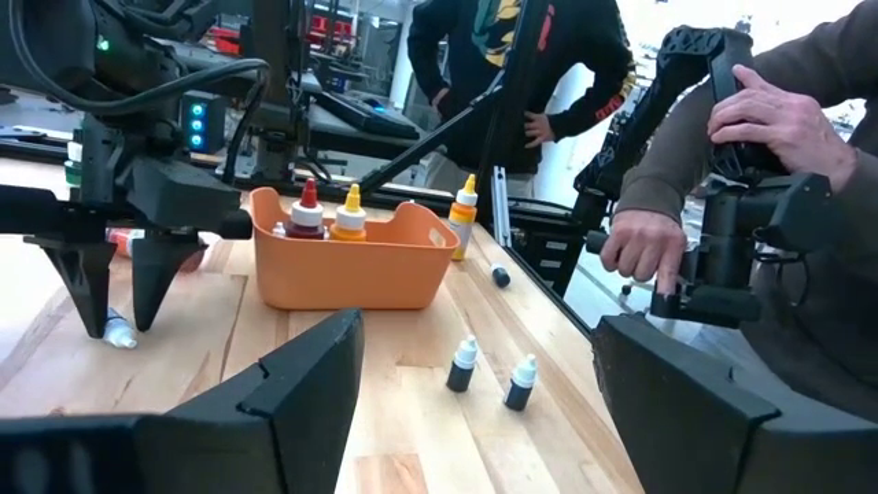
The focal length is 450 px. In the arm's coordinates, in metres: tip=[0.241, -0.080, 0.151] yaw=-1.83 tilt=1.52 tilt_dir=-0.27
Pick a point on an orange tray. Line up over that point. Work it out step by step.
Orange tray: pixel (379, 273)
Spot straight below the gripper: below the image
Offset right in the image ≈ -0.042 m
Offset up in the image ≈ 0.303 m
Image right, in the arm's axes = (cos(yaw), sin(yaw)) = (cos(-1.83), sin(-1.83)) = (-0.256, -0.967)
Image up, in the arm's axes = (-sin(yaw), cos(yaw)) = (0.967, -0.256)
Move = offset right * image right + offset up * image up = -0.042 * (-0.256, -0.967) + 0.303 * (0.967, -0.256) = (0.304, -0.037) m
Target = tip + move = (0.241, -0.080) + (0.304, -0.037) = (0.545, -0.117) m
Distance to move = sqrt(0.304^2 + (-0.037)^2) = 0.306 m
Already lined up (within 0.02 m)? 0.306 >= 0.02, so no
